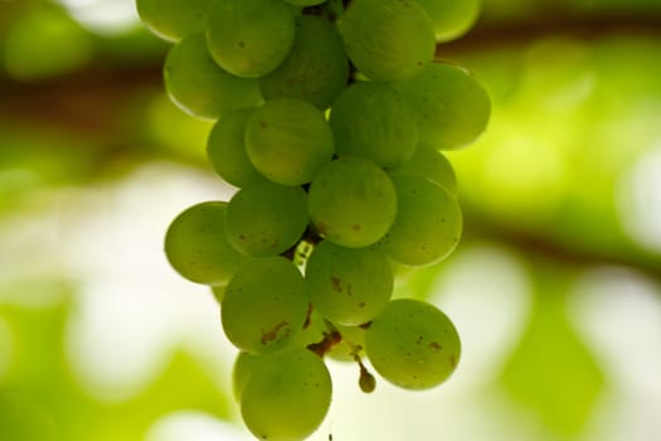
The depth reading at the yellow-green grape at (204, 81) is 31.3 cm.
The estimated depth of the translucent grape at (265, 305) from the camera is 28.9 cm.
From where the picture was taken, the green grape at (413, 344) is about 29.2 cm away.
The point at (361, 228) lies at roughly 28.4 cm from the camera.
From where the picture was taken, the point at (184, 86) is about 31.5 cm away.
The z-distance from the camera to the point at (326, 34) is 30.0 cm.
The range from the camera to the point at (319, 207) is 28.6 cm.
